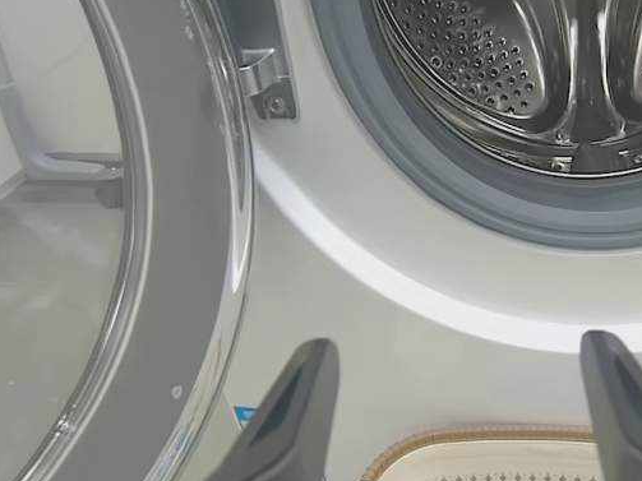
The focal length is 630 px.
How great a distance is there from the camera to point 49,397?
0.882 feet

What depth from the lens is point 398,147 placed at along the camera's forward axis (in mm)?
396

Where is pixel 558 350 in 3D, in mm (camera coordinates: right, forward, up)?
(165, 424, -78)

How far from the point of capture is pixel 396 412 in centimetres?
50.2

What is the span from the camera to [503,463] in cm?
47.4

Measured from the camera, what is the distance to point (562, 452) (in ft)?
1.50

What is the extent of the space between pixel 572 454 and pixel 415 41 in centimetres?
32.2

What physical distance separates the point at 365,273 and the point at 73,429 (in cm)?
22.0

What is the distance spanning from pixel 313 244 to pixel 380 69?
0.413ft

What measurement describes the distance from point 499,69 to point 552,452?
0.29 meters

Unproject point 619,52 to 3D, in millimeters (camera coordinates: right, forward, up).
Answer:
(179, 356, 114)

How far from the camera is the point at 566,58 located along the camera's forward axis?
372 millimetres

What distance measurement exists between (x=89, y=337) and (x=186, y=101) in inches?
4.08

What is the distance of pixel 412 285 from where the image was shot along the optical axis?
44.6 cm

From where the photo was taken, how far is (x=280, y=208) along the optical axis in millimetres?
425

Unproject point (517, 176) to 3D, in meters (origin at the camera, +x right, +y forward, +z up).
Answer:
(0.128, 0.402, 0.042)

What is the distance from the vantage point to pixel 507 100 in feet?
1.27

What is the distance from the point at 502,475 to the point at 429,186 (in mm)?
243
